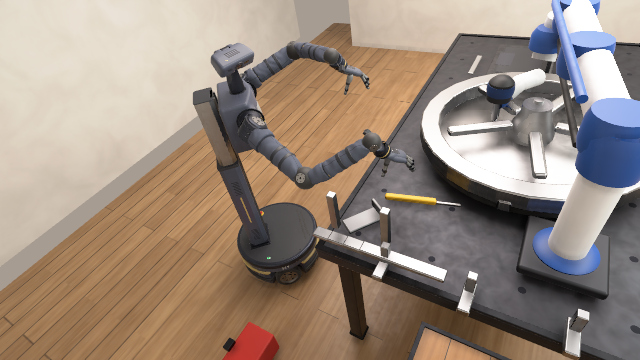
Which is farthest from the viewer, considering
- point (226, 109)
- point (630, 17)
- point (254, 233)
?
point (630, 17)

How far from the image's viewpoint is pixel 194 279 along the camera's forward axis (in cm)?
247.9

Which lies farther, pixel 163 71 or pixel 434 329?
pixel 163 71

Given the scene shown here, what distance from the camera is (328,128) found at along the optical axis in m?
3.581

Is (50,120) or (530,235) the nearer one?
(530,235)

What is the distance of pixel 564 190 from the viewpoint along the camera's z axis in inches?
52.62

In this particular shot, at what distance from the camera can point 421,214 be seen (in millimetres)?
1526

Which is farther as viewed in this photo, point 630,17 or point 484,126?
point 630,17

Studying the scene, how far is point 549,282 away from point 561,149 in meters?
0.699

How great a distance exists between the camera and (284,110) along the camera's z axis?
396.2 cm

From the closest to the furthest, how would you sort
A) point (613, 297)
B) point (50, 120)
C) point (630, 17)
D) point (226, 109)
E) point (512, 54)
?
point (613, 297), point (226, 109), point (512, 54), point (50, 120), point (630, 17)

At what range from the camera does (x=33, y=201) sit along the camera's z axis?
2.931 m

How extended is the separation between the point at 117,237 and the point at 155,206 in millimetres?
377

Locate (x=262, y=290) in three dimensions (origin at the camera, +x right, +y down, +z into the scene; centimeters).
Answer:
(-37.3, 71.8, 233.6)

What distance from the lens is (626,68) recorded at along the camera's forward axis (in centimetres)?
210.0

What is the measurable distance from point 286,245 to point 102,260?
5.039 ft

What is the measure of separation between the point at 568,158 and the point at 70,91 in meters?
3.495

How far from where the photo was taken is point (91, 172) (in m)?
3.277

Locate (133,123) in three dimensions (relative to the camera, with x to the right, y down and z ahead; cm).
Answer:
(-182.0, -55.1, 351.0)

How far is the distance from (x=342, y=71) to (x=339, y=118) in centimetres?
207.9

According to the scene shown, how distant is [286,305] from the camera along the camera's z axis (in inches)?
87.90

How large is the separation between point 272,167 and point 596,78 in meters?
2.542

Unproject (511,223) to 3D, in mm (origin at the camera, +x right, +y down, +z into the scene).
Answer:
(759, 172, 1426)
